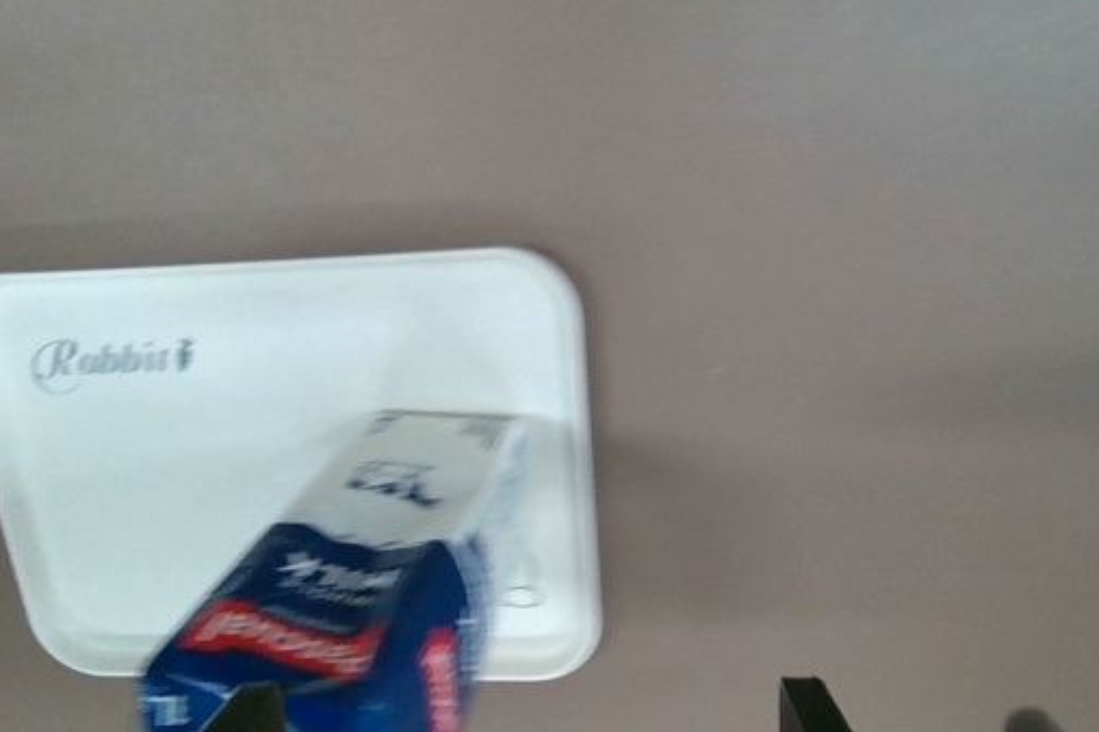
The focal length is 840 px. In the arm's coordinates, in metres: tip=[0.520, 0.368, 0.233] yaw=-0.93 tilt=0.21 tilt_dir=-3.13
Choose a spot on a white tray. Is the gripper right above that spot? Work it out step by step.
White tray: pixel (137, 473)
Where the gripper would land: (623, 373)
Error right in the image ≈ -0.243 m
Error up in the image ≈ -0.053 m
Image right, in the arm's axes = (cos(yaw), sin(yaw)) = (cos(-0.93), sin(-0.93)) = (0.598, -0.802)
Image up, in the arm's axes = (-sin(yaw), cos(yaw)) = (0.802, 0.598)
Move = error right × image right + error up × image up = -0.243 × (0.598, -0.802) + (-0.053) × (0.802, 0.598) = (-0.188, 0.163) m
Target = tip + move = (0.520, 0.368) + (-0.188, 0.163) = (0.332, 0.531) m
Distance to move = √((-0.188)² + 0.163²) = 0.249 m
Lined up (within 0.02 m)? 0.249 ≥ 0.02, so no
